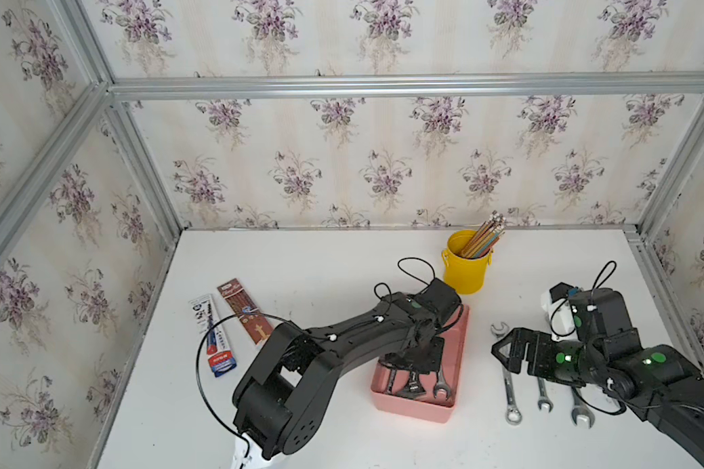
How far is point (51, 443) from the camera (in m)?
0.826
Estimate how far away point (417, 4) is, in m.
0.886
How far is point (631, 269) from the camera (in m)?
1.171
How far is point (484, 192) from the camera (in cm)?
121.1
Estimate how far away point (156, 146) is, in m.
1.076
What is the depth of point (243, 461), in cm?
57.8
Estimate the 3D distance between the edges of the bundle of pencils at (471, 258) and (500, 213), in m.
0.113
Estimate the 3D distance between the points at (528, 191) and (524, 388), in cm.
49.3
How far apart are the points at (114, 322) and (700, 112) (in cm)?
128.2
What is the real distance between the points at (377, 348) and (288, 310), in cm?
47.3
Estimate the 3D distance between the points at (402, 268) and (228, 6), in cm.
56.3
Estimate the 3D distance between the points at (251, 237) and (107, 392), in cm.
46.8
